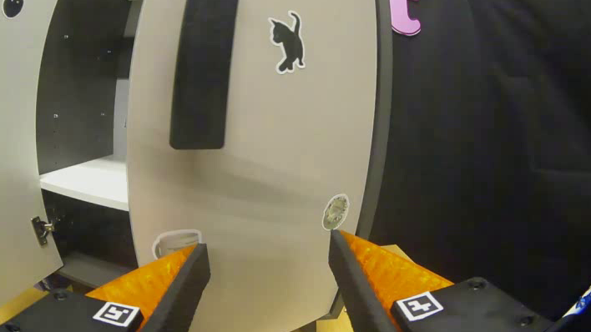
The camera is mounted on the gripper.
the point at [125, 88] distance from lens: 0.540 m.
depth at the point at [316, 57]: 0.233 m.
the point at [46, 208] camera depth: 0.296 m.
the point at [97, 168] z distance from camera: 0.422 m.
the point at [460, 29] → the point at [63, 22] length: 1.275 m.
